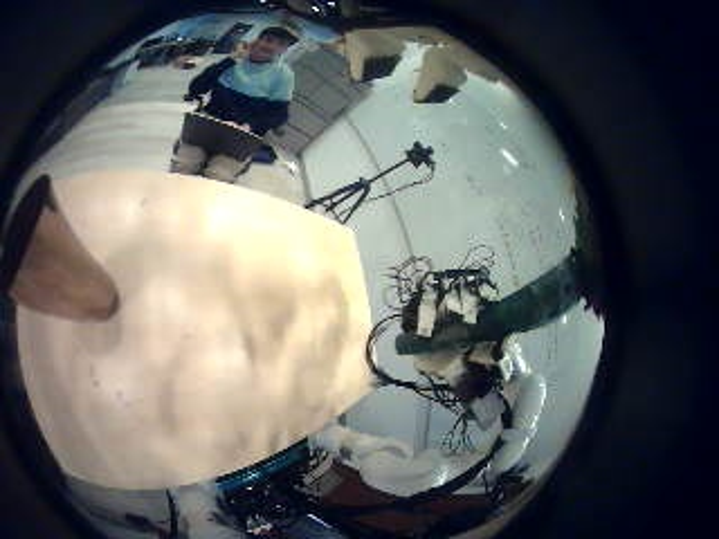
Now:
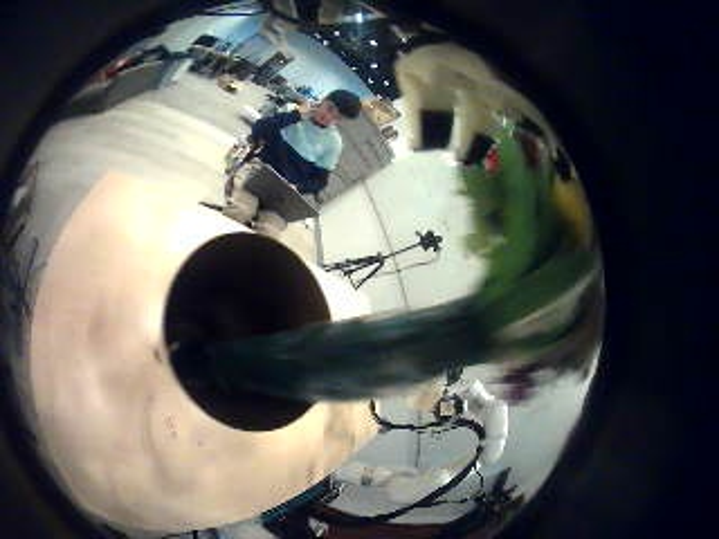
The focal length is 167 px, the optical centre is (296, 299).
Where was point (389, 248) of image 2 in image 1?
[377, 172]
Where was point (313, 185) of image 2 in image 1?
[268, 118]
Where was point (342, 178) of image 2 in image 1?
[320, 114]
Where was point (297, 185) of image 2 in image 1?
[250, 122]
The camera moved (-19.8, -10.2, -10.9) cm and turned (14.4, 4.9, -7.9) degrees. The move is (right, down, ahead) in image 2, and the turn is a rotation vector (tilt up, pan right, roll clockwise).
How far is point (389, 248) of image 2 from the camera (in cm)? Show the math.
Match in image 1: (377, 172)
Lens distortion: too large to triangulate
Depth by eye ≈ 140.0 cm
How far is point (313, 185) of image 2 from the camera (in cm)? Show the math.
Match in image 1: (268, 118)
Lens distortion: too large to triangulate
Depth by eye ≈ 94.9 cm
